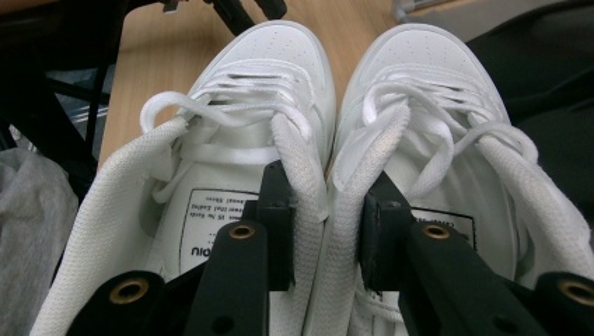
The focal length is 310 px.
### As seen in the photo, which lies farther from the camera: the spot at pixel (503, 84) or the spot at pixel (304, 266)?
spot at pixel (503, 84)

### What distance is there between the spot at pixel (540, 153) and the spot at pixel (279, 221) (centimeters)? Round it. Leave out the unit.
23

### In three-dimensional space, how far apart are the spot at pixel (304, 266) and the spot at pixel (503, 84) (centimeters)? Round it. Leave out the unit.
25

### Quick check: how far is the spot at pixel (94, 223) from the spot at pixel (556, 234) (centimeters)? Round it. Leave out the unit.
13

### Guess how far the spot at pixel (94, 223) is from the lens. I need it in centimeters. Round it. Leave out the unit.
9

### Am I right that the spot at pixel (475, 213) is closer to the camera than the spot at pixel (540, 153), or not? Write 1 for yes and 0 for no.
1

### For this image, determine the depth of the spot at pixel (279, 221). I need it in centimeters. Round it. Leave out the unit.
8

